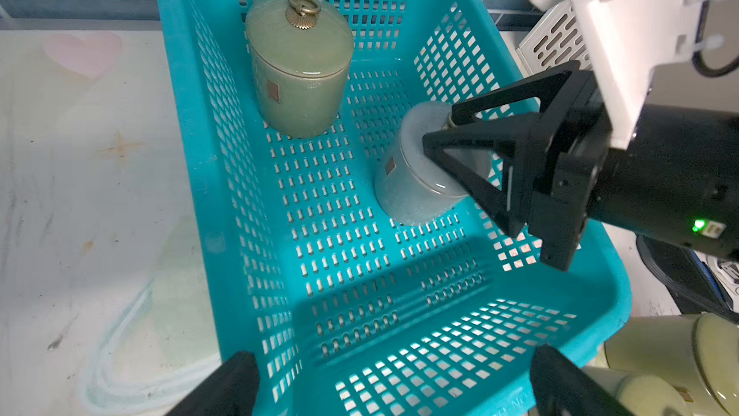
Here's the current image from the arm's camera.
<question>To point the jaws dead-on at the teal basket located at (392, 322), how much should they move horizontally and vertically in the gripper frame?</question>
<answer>0.1cm to the left / 12.4cm down</answer>
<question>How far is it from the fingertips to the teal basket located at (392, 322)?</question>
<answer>16.9cm</answer>
